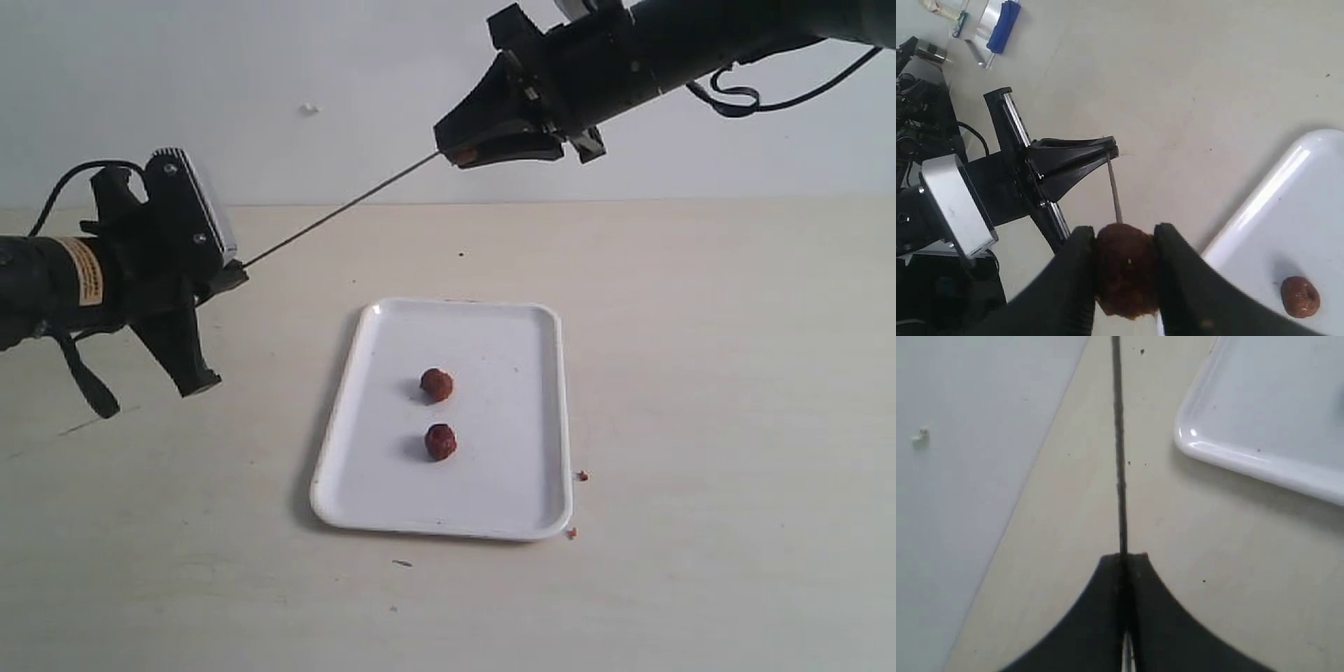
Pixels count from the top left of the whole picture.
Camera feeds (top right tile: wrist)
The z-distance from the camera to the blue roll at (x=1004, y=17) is 104 centimetres.
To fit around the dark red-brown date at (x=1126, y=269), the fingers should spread 2 centimetres.
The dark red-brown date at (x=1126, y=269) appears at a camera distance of 10 centimetres.
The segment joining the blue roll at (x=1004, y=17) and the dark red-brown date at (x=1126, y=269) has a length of 110 centimetres.
